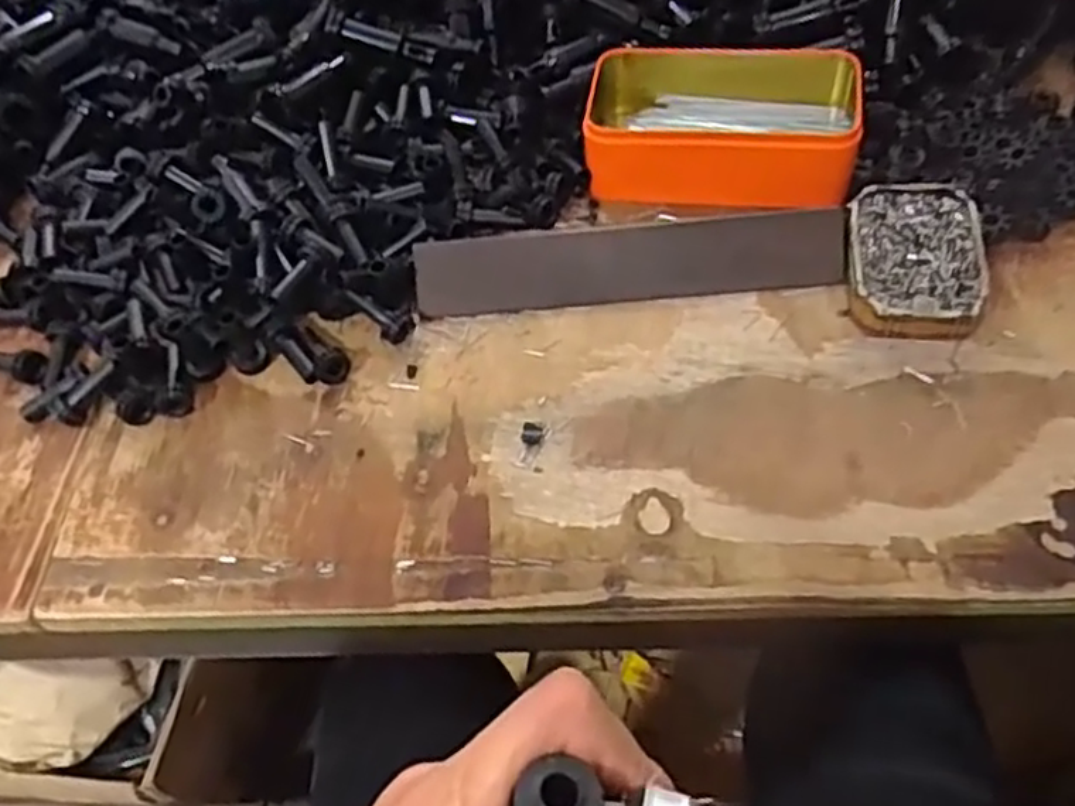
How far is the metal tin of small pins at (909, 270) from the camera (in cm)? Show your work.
Endpoints: (918, 183), (918, 338)
True size ≈ 7.7 cm
Apparent size = 338 − 183 = 155 px
Focal length ≈ 940 px
Distance from the camera = focal length × true size ÷ apparent size = 940 × 7.7 ÷ 155 = 46.7 cm
